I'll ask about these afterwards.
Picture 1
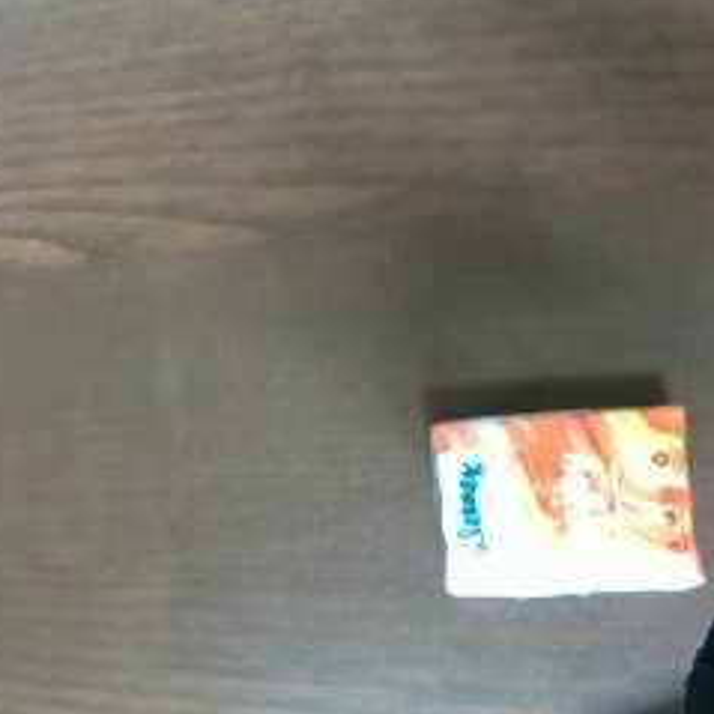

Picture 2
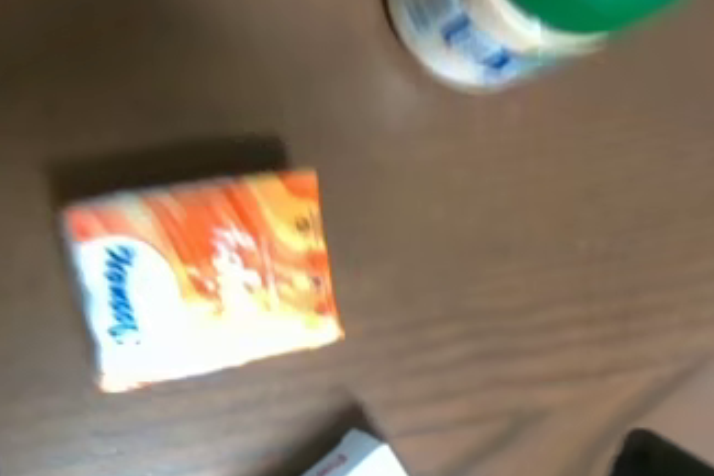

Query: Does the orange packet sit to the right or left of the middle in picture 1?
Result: Right
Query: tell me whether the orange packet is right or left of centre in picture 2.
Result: Left
